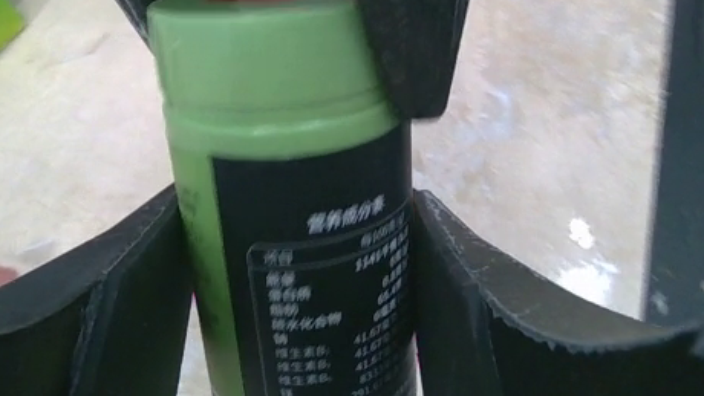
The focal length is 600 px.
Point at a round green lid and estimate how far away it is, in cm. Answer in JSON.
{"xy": [277, 43], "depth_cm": 9.3}
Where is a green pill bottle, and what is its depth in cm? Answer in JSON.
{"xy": [288, 142], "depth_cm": 9.7}
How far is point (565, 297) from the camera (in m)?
0.085
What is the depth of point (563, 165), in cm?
29.3
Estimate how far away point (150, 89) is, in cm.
33.3
